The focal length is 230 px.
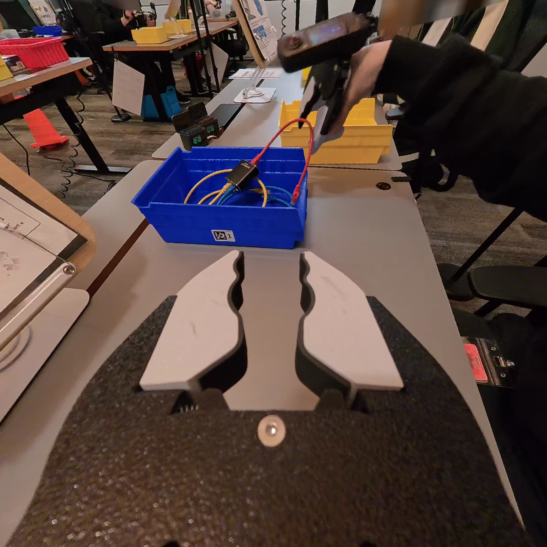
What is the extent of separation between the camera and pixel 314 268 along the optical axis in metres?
0.11

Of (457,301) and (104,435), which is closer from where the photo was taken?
(104,435)

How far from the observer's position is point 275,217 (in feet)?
1.23

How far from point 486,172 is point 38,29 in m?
5.88

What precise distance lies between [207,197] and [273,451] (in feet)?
1.72

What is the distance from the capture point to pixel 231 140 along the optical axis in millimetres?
782

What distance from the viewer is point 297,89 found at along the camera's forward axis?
111.2 centimetres

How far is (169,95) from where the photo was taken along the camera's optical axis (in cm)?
275.1

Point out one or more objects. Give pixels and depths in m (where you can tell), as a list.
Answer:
- blue bin [225, 225]: 0.405 m
- chair [503, 284]: 0.413 m
- red cord [311, 142]
- stand [39, 297]: 0.266 m
- yellow bin [349, 142]: 0.598 m
- black switch [242, 174]: 0.475 m

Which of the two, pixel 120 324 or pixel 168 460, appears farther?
pixel 120 324

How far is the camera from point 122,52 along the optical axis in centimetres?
243.1

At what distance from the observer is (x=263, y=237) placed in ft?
1.39

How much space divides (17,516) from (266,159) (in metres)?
0.61

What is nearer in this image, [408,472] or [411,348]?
[408,472]

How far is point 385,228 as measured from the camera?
46.8 centimetres

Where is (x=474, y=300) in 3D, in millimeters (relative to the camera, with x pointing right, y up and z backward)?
(1064, -141, -1214)

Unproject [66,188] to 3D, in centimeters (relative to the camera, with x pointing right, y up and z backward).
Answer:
(-180.4, 74.0, -200.3)

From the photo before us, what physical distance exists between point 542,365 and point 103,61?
4.34 meters
